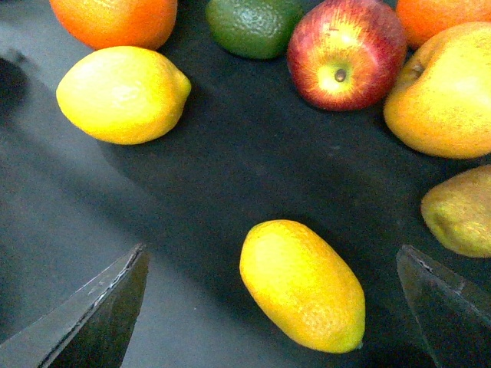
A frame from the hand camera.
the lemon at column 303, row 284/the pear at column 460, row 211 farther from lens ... pear
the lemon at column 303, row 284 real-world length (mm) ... 86
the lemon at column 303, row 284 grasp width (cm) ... 5
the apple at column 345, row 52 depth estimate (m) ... 0.19
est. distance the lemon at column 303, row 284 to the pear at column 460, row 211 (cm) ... 11
